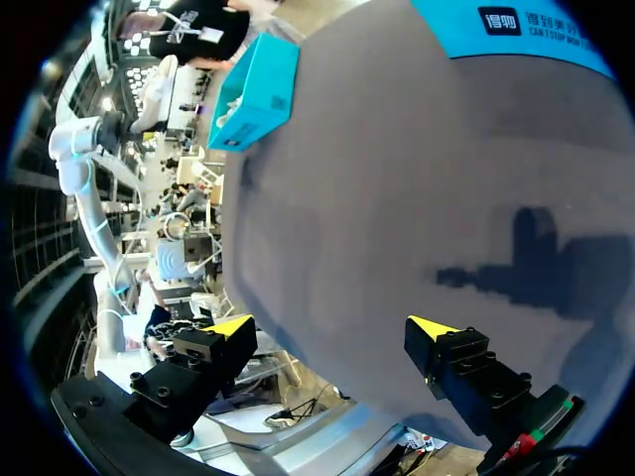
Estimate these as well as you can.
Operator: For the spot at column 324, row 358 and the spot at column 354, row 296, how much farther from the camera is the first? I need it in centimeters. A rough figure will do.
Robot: 7 centimetres
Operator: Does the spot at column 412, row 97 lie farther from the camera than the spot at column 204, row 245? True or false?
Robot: false
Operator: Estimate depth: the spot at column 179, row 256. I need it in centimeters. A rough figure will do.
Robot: 260 centimetres
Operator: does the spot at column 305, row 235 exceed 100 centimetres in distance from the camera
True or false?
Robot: false
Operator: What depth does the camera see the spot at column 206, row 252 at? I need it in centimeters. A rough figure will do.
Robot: 243 centimetres
